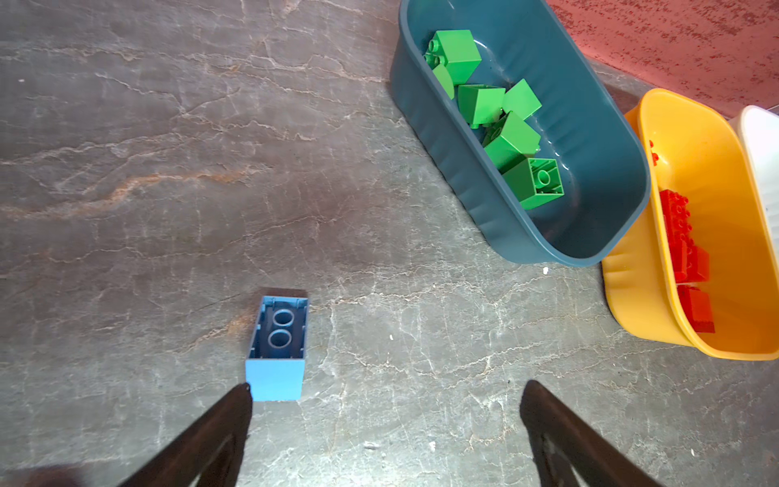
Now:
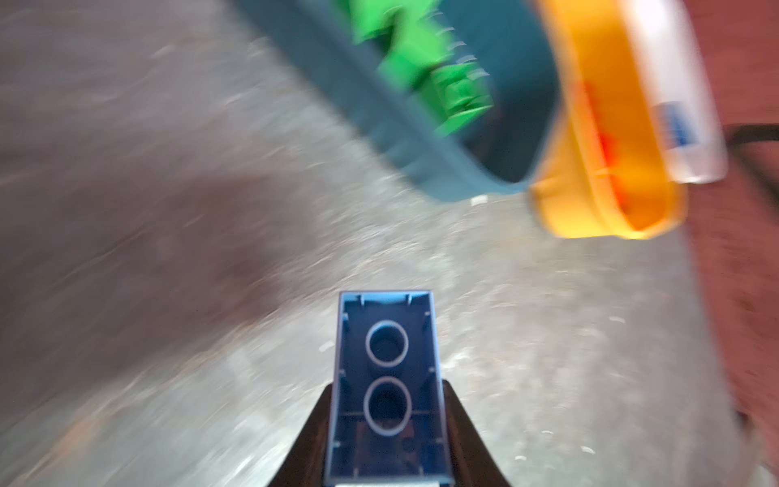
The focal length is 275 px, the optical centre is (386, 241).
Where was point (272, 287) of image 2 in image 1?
[367, 279]
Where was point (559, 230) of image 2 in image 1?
[626, 324]
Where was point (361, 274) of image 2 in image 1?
[428, 295]
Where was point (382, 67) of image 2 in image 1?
[485, 149]
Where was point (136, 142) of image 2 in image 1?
[318, 165]
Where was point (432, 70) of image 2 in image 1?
[527, 157]
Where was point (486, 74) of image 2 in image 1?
[571, 169]
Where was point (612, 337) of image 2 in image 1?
[683, 470]
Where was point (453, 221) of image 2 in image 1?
[516, 280]
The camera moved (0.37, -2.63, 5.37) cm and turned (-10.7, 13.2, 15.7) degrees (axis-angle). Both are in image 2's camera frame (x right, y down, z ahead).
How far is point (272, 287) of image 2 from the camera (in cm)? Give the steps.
In image 1: (367, 279)
Lens distortion: small
Corrected for the turn = (367, 279) rotated by (10.7, -13.2, -15.7) degrees = (307, 241)
Disparity in y = 241 - 287 = -46 px
Pixels from centre = 241 - 241 = 0 px
Depth = (focal length × move down - pixels from centre × move ahead) / disparity = (275 × (-2.63) - 0 × 5.37) / (-46) = (-723.25 - 0) / (-46) = -723.25 / (-46) = 15.7 cm
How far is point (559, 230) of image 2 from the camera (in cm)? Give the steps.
In image 1: (626, 324)
Lens distortion: small
Corrected for the turn = (626, 324) rotated by (10.7, -13.2, -15.7) degrees = (534, 214)
Disparity in x = 534 - 559 = -25 px
Pixels from centre = 534 - 386 = 148 px
Depth = (focal length × move right - pixels from centre × move ahead) / disparity = (275 × 0.37 - 148 × 5.37) / (-25) = (101.75 - 794.76) / (-25) = -693.01 / (-25) = 27.7 cm
